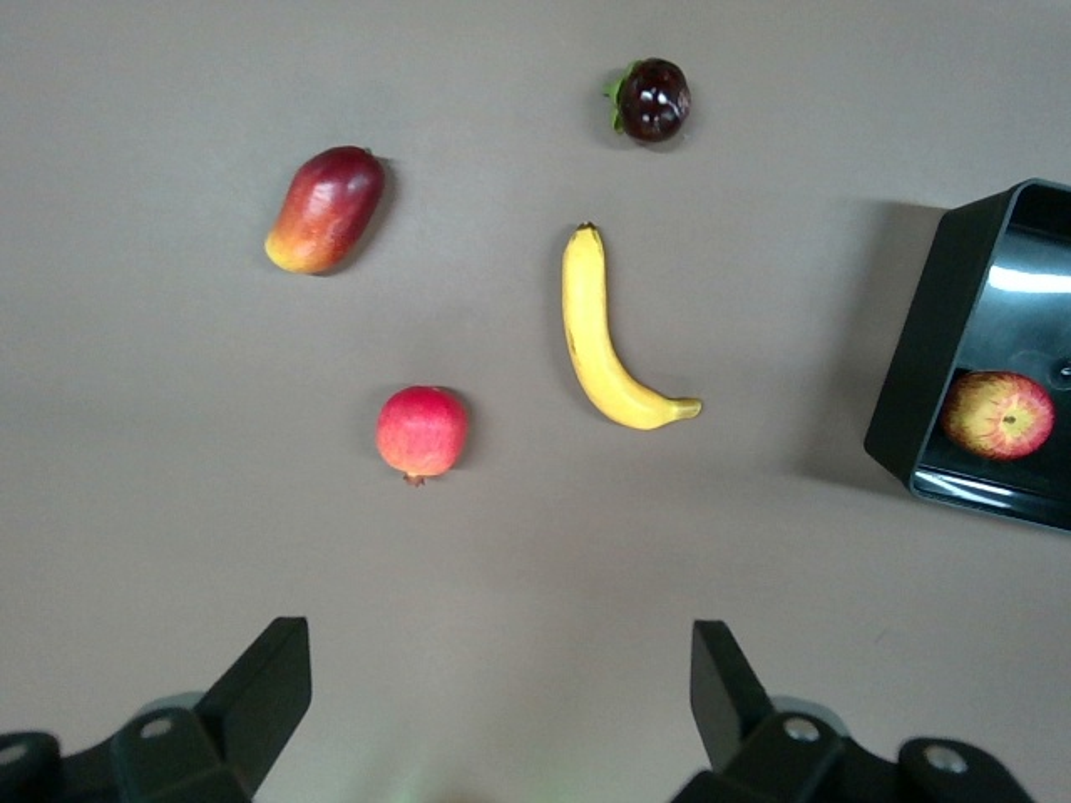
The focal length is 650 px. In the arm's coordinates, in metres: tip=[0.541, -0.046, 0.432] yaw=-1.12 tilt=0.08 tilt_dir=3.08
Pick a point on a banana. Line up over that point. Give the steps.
Banana: at (623, 400)
Where the gripper would land: (549, 400)
Error right in the image ≈ 0.066 m
Error up in the image ≈ 0.005 m
Image right, in the arm's axes = (cos(yaw), sin(yaw)) = (cos(-1.12), sin(-1.12)) = (0.436, -0.900)
Image up, in the arm's axes = (-sin(yaw), cos(yaw)) = (0.900, 0.436)
Move = error right × image right + error up × image up = 0.066 × (0.436, -0.900) + 0.005 × (0.900, 0.436) = (0.033, -0.057) m
New position = tip + move = (0.541, -0.046) + (0.033, -0.057) = (0.574, -0.103) m
Distance to move = √(0.033² + (-0.057)²) = 0.066 m
Already lined up (within 0.02 m)? 0.066 ≥ 0.02, so no
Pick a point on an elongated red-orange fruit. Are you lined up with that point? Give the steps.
Elongated red-orange fruit: at (337, 191)
Where the gripper would land: (549, 400)
Error right in the image ≈ -0.163 m
Error up in the image ≈ 0.179 m
Image right, in the arm's axes = (cos(yaw), sin(yaw)) = (cos(-1.12), sin(-1.12)) = (0.436, -0.900)
Image up, in the arm's axes = (-sin(yaw), cos(yaw)) = (0.900, 0.436)
Move = error right × image right + error up × image up = -0.163 × (0.436, -0.900) + 0.179 × (0.900, 0.436) = (0.090, 0.225) m
New position = tip + move = (0.541, -0.046) + (0.090, 0.225) = (0.631, 0.179) m
Distance to move = √(0.090² + 0.225²) = 0.242 m
Lined up (within 0.02 m)? 0.242 ≥ 0.02, so no
